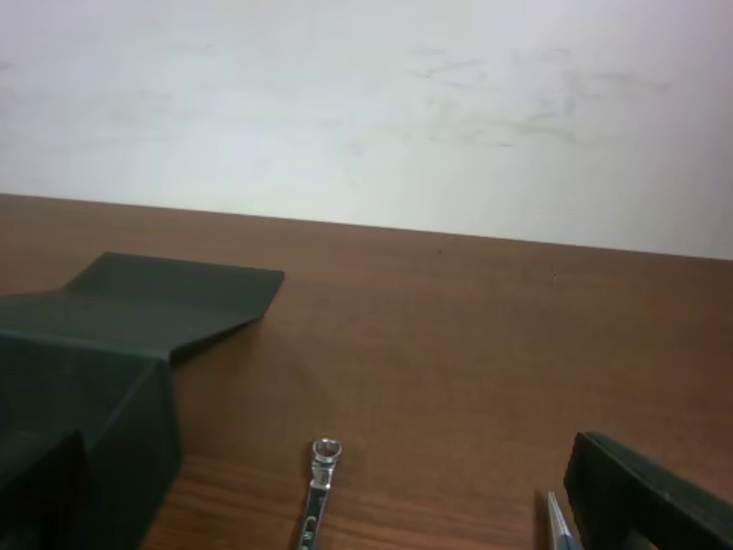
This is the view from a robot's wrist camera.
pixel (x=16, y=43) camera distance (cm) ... 57.3
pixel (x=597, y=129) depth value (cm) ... 57.6
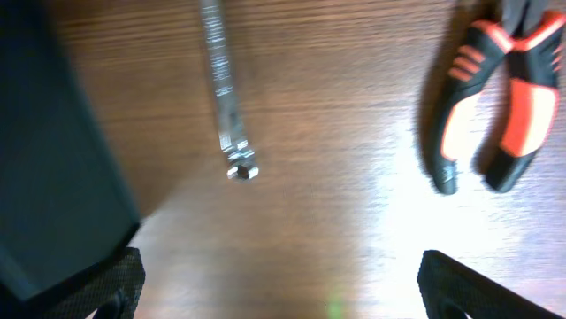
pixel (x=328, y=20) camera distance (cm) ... 13.8
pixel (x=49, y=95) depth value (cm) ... 14.5
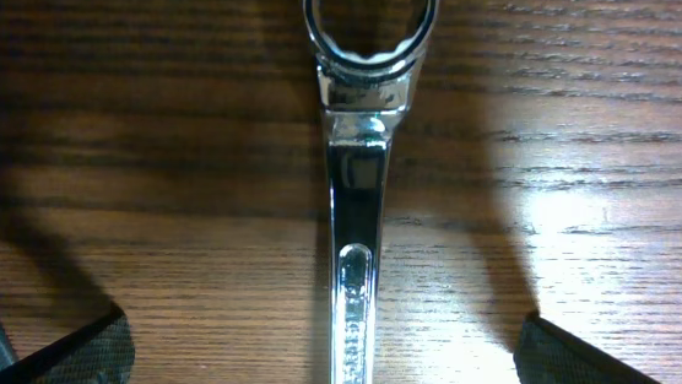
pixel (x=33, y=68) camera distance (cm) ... 6.8
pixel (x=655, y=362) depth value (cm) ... 10.6
